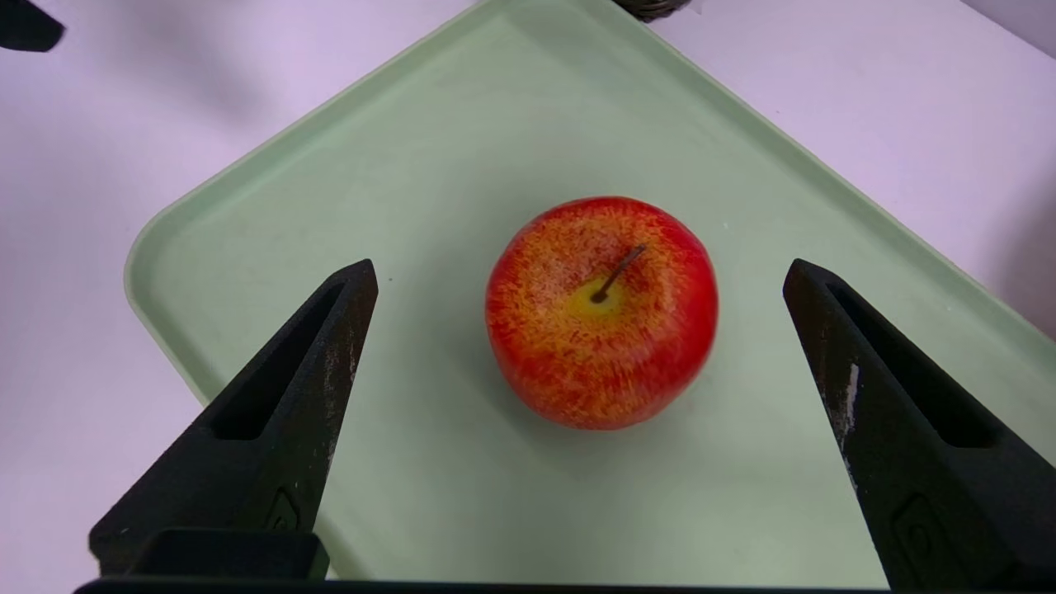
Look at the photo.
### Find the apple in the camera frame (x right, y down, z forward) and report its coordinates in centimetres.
(2.2, -0.3, 16.7)

